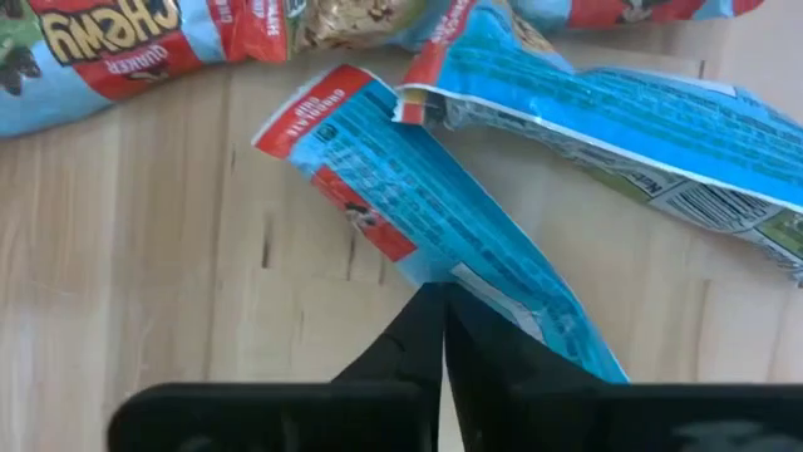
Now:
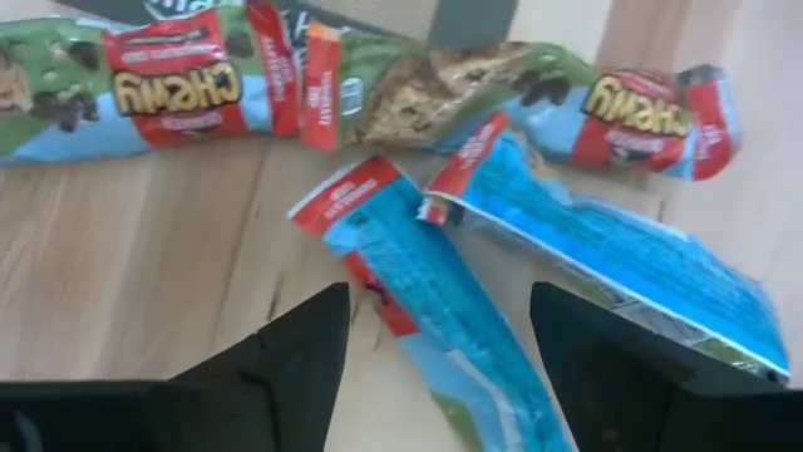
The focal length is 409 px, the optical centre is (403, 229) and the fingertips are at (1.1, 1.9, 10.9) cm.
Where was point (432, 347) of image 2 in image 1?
[433, 265]
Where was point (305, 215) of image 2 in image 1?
[268, 138]
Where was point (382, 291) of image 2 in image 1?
[365, 210]
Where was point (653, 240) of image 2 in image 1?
[684, 97]
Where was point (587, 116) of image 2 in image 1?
out of view
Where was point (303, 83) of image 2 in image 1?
out of view
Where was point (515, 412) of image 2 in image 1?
[540, 326]
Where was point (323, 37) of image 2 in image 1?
out of view
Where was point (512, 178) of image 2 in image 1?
[493, 50]
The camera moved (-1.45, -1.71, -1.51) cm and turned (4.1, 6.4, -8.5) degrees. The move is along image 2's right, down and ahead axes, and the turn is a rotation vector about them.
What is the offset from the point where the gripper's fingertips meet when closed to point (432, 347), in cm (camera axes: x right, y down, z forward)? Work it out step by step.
Match in image 1: (433, 265)
Lens distortion: small
Corrected for the turn = (433, 265) rotated by (-4.1, -6.4, 8.5) degrees = (380, 295)
Disparity in x = 380 - 432 = -52 px
Pixels from centre = 380 - 403 = -23 px
Depth = (focal length * move right - pixels from centre * move ahead) / disparity = (409 * (-1.45) - (-23) * (-1.51)) / (-52) = (-593.05 - 34.73) / (-52) = -627.78 / (-52) = 12.1 cm
Right of the camera = (x - centre x) * depth / focal length = (432 - 403) * 12.1 / 409 = 0.9 cm
Down from the camera = (y - centre y) * depth / focal length = (347 - 229) * 12.1 / 409 = 3.5 cm
From the fingertips = (right, down, depth) - fingertips = (0.9, 3.5, 12.1) - (1.1, 1.9, 10.9) = (-0.2, 1.6, 1.2) cm
Would closing now pinch that exact spot? no
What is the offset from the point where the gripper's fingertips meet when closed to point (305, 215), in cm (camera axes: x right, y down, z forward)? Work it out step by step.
Match in image 1: (268, 138)
Lens distortion: small
Corrected for the turn = (268, 138) rotated by (-4.1, -6.4, 8.5) degrees = (231, 142)
Disparity in x = 231 - 305 = -74 px
Pixels from centre = 231 - 403 = -172 px
Depth = (focal length * move right - pixels from centre * move ahead) / disparity = (409 * (-1.45) - (-172) * (-1.51)) / (-74) = (-593.05 - 259.72) / (-74) = -852.77 / (-74) = 11.5 cm
Right of the camera = (x - centre x) * depth / focal length = (305 - 403) * 11.5 / 409 = -2.8 cm
Down from the camera = (y - centre y) * depth / focal length = (215 - 229) * 11.5 / 409 = -0.4 cm
From the fingertips = (right, down, depth) - fingertips = (-2.8, -0.4, 11.5) - (1.1, 1.9, 10.9) = (-3.9, -2.3, 0.6) cm
Would closing now pinch that exact spot? no
